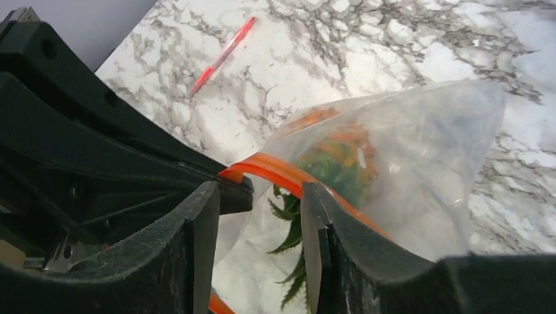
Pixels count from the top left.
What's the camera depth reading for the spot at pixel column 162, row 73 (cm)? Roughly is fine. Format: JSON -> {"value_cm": 58}
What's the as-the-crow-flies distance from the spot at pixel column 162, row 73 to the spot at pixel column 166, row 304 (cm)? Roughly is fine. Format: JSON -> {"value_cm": 55}
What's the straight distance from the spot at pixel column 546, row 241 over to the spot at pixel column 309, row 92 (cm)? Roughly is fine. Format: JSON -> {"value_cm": 28}
